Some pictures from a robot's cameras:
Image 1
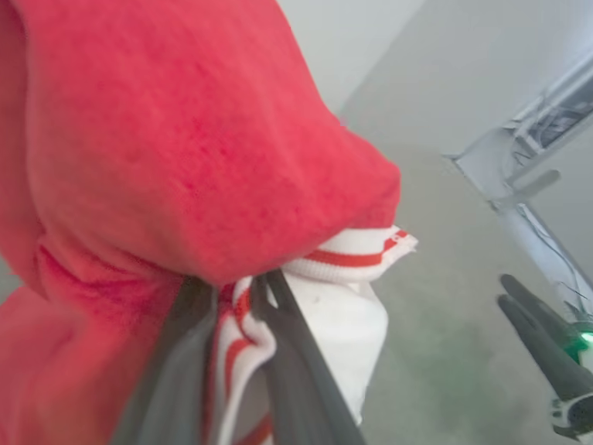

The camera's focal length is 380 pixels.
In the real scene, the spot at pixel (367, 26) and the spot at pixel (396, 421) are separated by 512 millimeters, point to point.
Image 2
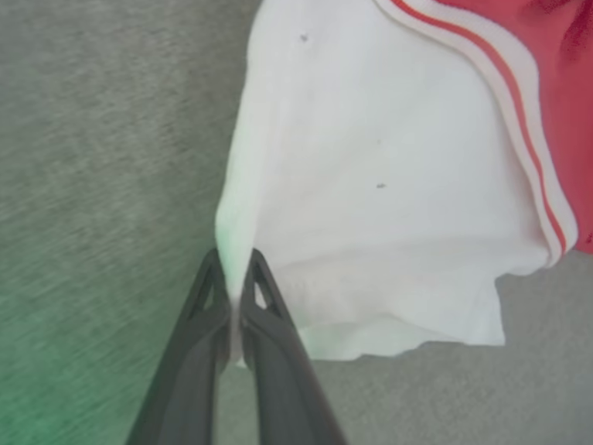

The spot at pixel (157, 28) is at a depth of 103 millimeters.
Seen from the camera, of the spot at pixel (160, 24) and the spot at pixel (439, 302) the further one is the spot at pixel (439, 302).
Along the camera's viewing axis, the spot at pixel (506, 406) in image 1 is 452 millimeters out.
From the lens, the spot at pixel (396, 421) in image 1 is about 346 millimeters away.
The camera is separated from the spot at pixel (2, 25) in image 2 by 84 millimeters.
